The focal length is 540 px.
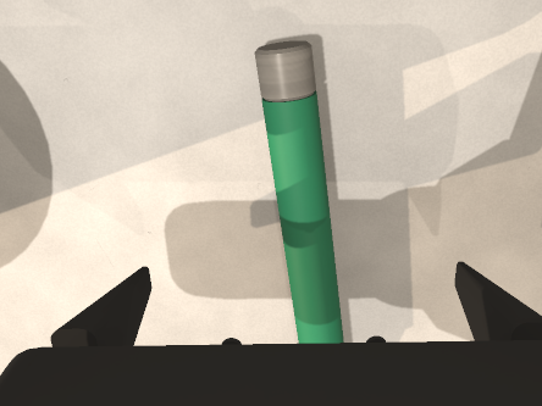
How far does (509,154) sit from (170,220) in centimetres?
11.9

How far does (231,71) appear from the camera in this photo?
0.17 m

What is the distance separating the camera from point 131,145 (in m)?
0.18

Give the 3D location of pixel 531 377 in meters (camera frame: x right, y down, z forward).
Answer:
(0.053, 0.036, 0.107)

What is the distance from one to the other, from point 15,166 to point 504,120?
16.5 cm

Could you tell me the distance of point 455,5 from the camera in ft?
0.52

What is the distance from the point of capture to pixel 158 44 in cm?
16.8

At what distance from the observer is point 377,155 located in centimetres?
17.8

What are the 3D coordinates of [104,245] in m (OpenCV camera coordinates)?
(-0.061, 0.016, 0.199)

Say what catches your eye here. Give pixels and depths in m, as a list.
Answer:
- marker [300,187]: 0.167 m

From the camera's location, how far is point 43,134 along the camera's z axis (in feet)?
0.60

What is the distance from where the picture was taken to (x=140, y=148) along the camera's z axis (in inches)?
7.19

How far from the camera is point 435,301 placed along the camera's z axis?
0.659ft
